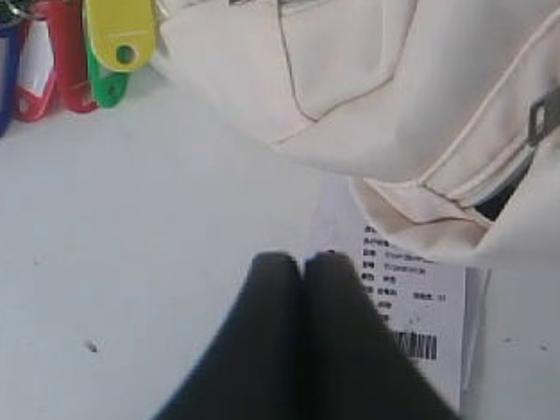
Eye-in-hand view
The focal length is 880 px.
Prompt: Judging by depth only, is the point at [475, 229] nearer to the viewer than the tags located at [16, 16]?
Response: yep

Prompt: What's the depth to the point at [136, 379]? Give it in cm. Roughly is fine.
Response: 32 centimetres.

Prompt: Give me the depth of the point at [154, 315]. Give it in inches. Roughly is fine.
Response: About 13 inches from the camera.

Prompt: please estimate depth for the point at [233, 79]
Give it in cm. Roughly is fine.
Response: 27 centimetres.

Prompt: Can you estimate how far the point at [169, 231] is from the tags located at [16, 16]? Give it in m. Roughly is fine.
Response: 0.10 metres or so.

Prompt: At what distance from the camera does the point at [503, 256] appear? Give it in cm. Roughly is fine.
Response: The depth is 23 centimetres.

